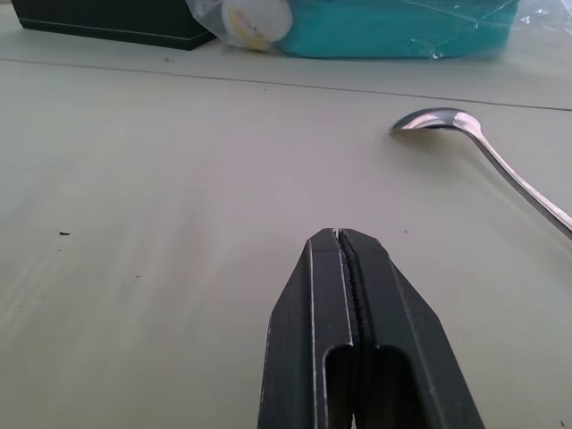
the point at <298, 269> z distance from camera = 7.4cm
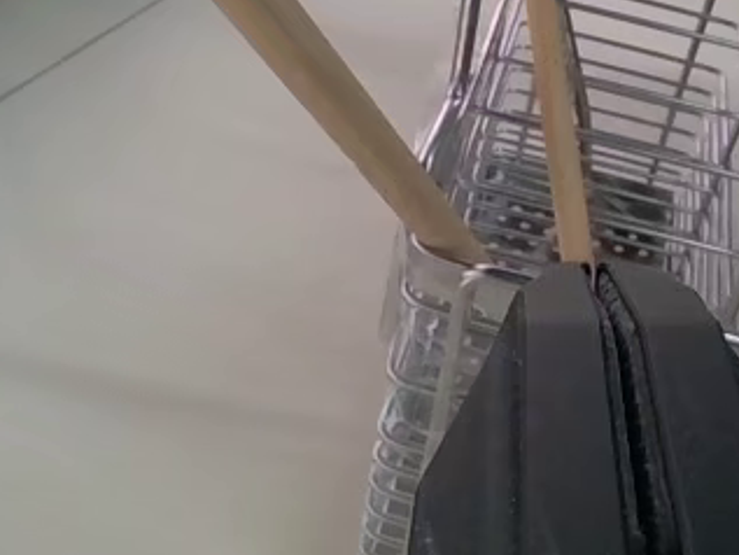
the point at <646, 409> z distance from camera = 6.8cm
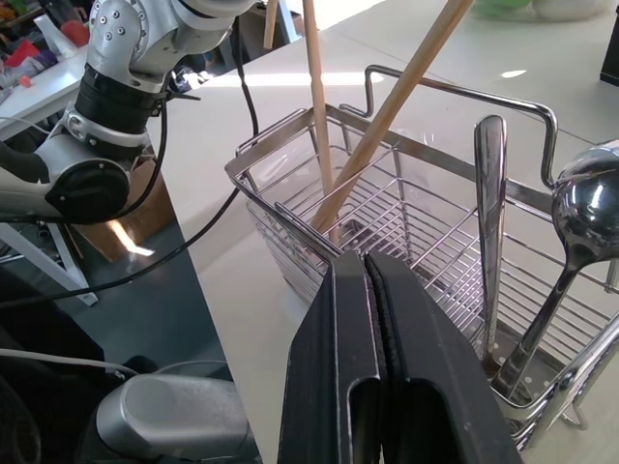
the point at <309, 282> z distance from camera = 26.5cm
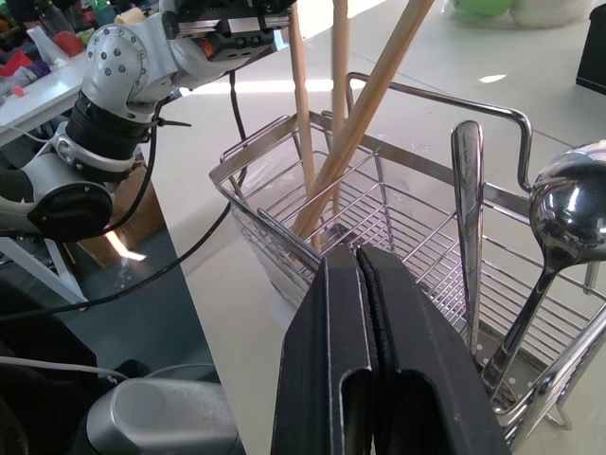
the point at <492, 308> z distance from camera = 26.9cm
